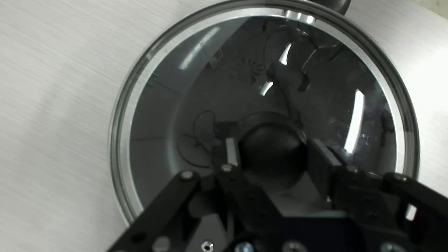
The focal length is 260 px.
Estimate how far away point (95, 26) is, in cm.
33.5
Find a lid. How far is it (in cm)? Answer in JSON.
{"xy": [252, 58], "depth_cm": 21.3}
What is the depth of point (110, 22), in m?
0.336
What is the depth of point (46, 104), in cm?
33.1
